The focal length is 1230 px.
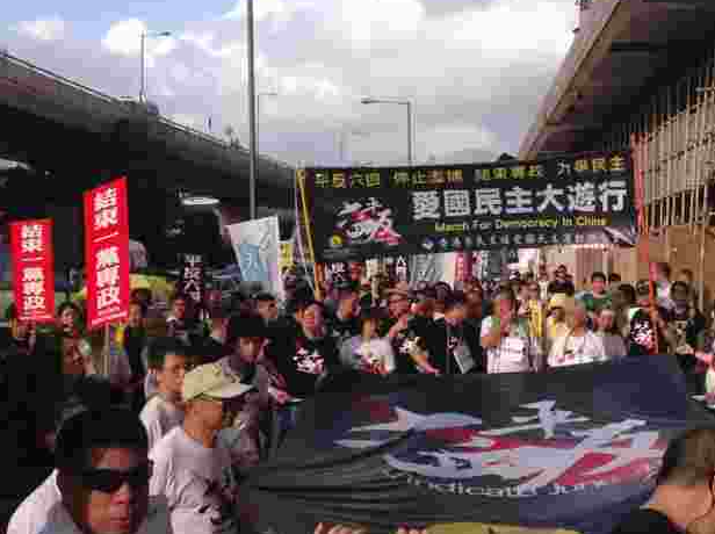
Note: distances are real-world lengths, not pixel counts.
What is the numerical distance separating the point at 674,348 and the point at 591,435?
8.20m

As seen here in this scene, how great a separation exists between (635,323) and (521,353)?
1.71 metres

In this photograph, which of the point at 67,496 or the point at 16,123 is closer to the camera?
the point at 67,496

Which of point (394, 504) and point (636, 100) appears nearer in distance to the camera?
point (394, 504)

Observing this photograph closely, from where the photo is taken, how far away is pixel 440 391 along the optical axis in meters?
5.48

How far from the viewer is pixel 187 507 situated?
16.9ft

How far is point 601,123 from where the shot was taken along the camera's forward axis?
128 ft

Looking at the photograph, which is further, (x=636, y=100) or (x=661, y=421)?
(x=636, y=100)

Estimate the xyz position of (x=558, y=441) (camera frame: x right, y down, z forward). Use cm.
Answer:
(84, 73, 509)

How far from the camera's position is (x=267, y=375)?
28.7 ft

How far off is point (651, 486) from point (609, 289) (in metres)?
11.0

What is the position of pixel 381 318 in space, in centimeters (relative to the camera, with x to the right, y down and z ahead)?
(24, 52, 1248)

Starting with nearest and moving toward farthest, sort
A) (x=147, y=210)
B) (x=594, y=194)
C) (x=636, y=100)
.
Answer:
(x=594, y=194) → (x=636, y=100) → (x=147, y=210)

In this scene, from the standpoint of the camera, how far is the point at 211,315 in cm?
1213

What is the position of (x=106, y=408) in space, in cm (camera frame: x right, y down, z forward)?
(-70, 40, 351)

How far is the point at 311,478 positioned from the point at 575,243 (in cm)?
526

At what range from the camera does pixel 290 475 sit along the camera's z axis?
5.64 metres

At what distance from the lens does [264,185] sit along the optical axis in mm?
78415

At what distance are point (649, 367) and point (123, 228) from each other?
5.72 m

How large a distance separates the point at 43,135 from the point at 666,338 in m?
36.3

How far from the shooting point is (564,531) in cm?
481

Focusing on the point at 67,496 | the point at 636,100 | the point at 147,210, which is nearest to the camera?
the point at 67,496

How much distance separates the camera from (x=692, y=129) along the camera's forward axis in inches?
981
